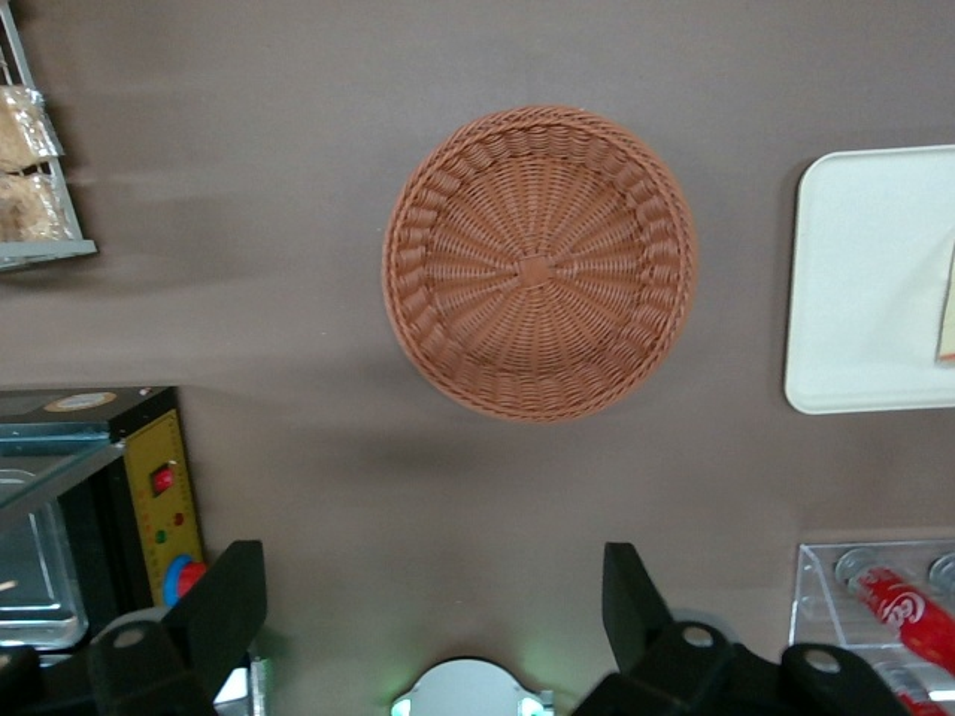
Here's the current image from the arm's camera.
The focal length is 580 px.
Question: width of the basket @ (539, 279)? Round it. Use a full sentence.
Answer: The basket @ (539, 279) measures 29 centimeters across.

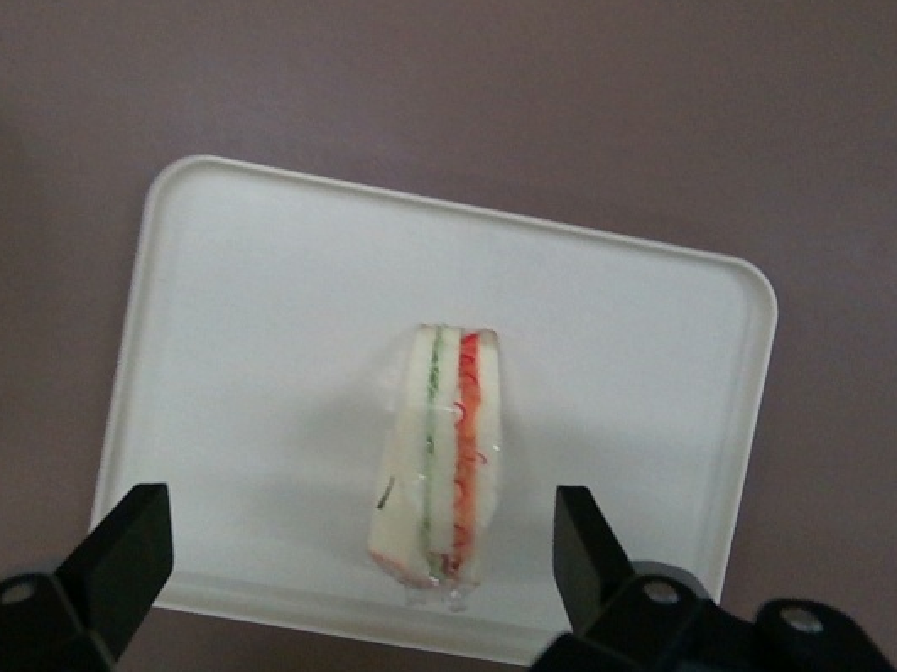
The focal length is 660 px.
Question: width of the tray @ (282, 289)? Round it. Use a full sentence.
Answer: The tray @ (282, 289) measures 27 centimeters across.

